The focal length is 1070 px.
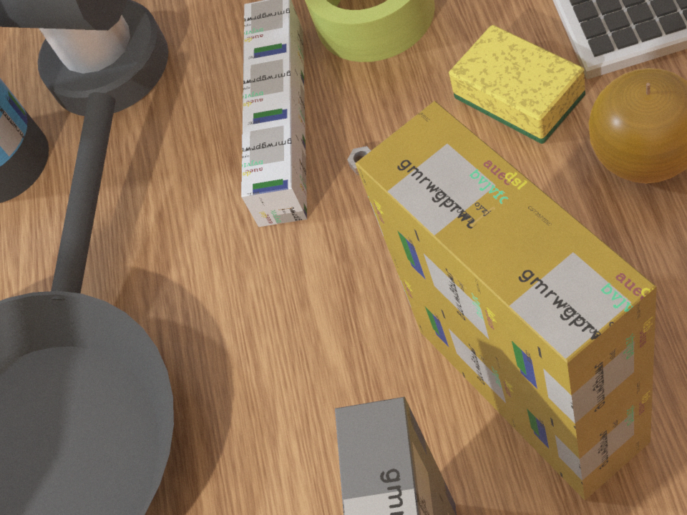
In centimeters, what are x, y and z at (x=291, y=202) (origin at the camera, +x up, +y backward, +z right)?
(4.2, -82.0, -4.0)

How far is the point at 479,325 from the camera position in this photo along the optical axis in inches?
23.70

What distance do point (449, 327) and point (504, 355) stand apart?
0.078 metres

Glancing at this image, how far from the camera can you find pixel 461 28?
90.3cm

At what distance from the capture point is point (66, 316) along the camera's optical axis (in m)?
0.815

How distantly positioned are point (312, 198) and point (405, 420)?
1.120 feet

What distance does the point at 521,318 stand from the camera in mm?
520

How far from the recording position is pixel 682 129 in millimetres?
731

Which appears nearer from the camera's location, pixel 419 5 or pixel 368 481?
pixel 368 481

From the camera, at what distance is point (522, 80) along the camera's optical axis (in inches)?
32.28

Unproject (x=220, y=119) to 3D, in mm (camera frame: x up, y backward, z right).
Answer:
(117, -914, -104)

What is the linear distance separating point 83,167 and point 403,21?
283mm

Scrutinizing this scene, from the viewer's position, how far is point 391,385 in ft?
2.482

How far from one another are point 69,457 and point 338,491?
205 mm

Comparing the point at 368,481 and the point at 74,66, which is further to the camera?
the point at 74,66

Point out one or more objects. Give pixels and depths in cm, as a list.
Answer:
- sponge [518,83]: 81.9 cm

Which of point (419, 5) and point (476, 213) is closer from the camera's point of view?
point (476, 213)

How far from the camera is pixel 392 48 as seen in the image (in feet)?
2.942
